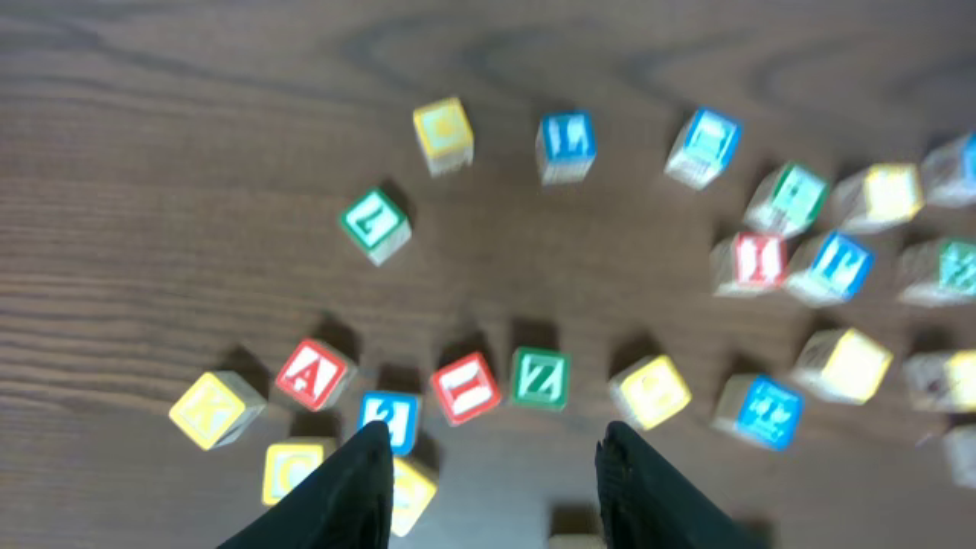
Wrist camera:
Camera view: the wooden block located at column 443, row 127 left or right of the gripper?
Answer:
Left.
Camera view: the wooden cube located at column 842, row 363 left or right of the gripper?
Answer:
Right.
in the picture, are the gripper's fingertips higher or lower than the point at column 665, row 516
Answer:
Higher.
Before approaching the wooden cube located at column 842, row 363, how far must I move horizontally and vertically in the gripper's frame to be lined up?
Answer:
Right: 8.1 inches / down: 3.9 inches.
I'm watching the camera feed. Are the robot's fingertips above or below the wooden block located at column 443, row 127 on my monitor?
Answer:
Below.
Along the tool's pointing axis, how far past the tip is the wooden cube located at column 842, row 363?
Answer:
Approximately 6.4 inches.
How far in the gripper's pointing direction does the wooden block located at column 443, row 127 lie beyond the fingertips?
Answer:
Approximately 9.5 inches.
